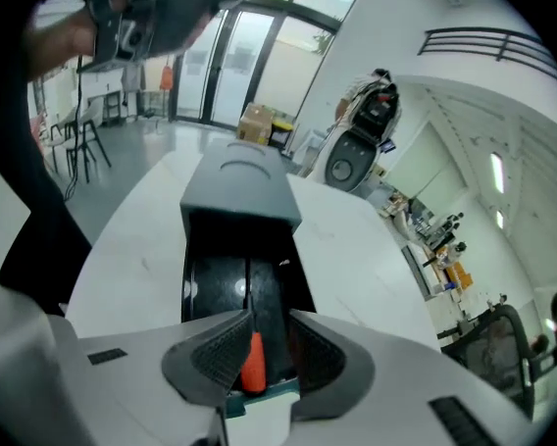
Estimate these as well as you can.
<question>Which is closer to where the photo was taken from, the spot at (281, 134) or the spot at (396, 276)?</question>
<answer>The spot at (396, 276).</answer>
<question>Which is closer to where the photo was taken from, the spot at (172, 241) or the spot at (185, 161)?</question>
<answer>The spot at (172, 241).</answer>
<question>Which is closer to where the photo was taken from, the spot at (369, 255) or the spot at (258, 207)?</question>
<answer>The spot at (258, 207).</answer>
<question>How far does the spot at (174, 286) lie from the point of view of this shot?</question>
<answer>Around 16.0 cm.</answer>
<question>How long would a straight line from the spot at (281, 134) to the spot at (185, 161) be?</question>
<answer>Around 266.6 cm.</answer>
